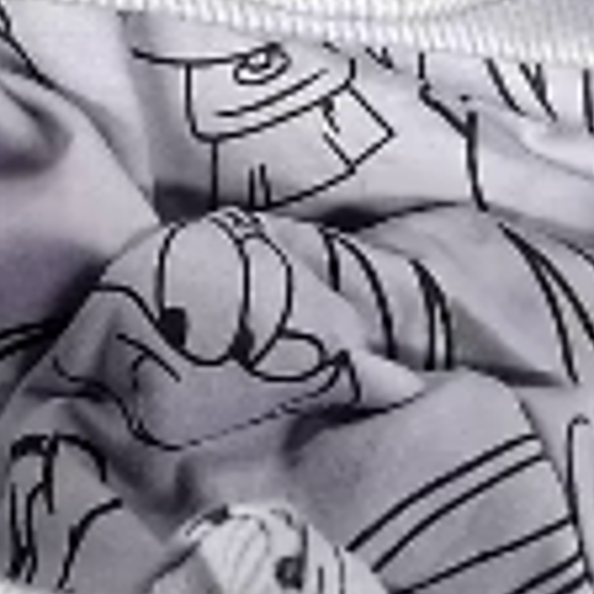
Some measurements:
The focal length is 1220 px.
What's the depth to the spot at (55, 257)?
29.1 cm.
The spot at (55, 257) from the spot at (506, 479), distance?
11.8 cm.
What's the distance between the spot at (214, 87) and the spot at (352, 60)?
3.4 cm.
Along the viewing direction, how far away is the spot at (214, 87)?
30.5 cm.
